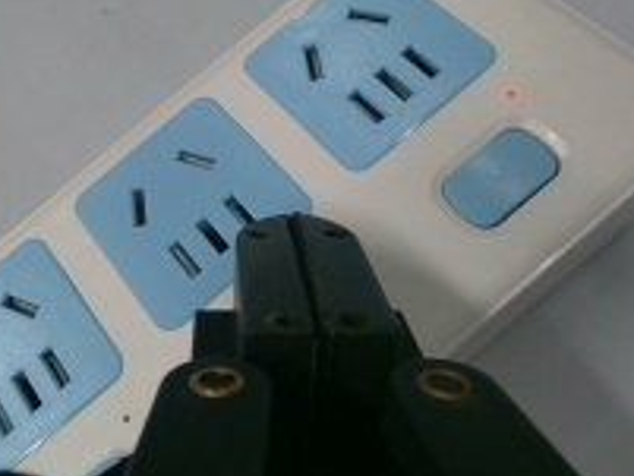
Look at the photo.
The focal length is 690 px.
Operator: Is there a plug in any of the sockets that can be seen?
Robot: No, the sockets in view have nothing plugged into them.
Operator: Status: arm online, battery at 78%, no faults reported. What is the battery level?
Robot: 78%
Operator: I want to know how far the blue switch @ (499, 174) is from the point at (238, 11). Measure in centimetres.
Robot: The segment joining the blue switch @ (499, 174) and the point at (238, 11) has a length of 8.8 cm.
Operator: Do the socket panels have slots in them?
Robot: Yes, they do.
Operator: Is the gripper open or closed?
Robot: The gripper is closed, with its two black fingers together.
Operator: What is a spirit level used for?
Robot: A spirit level is used to check whether a surface is perfectly horizontal or vertical.
